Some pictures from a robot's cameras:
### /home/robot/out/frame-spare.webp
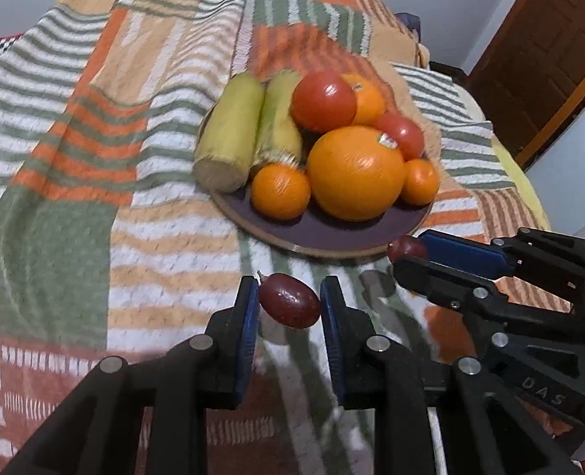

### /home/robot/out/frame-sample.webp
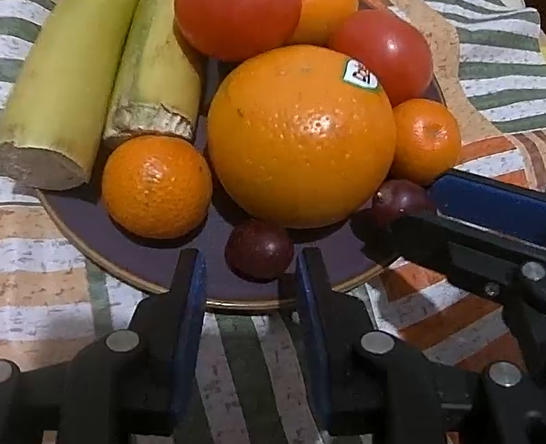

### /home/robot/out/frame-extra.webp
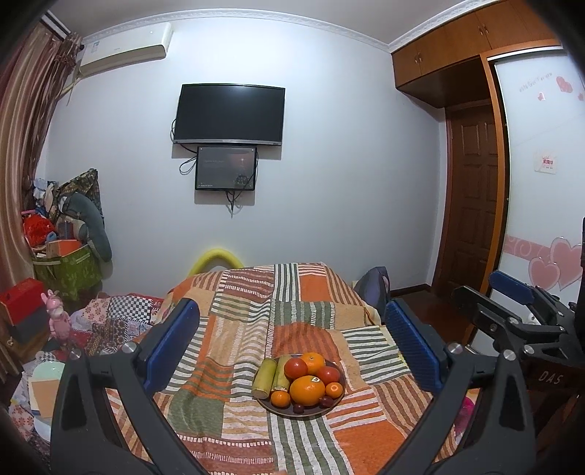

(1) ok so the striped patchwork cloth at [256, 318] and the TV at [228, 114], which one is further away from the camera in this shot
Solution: the TV
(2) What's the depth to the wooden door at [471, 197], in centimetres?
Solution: 158.5 centimeters
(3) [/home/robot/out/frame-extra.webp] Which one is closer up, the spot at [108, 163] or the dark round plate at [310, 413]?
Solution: the dark round plate at [310, 413]
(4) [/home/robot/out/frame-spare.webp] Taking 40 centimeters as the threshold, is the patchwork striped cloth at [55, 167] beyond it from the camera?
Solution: no
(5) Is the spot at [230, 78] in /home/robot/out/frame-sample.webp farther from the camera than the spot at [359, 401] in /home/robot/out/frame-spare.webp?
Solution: yes
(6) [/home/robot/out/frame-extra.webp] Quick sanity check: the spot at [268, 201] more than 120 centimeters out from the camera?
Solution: yes
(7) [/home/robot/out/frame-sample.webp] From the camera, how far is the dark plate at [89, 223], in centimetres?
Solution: 13.8 centimeters
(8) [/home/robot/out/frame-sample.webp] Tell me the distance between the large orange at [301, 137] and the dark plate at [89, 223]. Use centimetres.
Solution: 7.8 centimeters
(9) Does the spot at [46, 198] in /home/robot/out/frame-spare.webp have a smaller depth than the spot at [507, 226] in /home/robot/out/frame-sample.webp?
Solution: no
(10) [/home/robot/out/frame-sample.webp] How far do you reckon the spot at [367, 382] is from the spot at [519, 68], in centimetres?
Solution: 29.4 centimeters
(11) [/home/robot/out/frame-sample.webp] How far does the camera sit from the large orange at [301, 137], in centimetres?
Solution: 12.2 centimeters
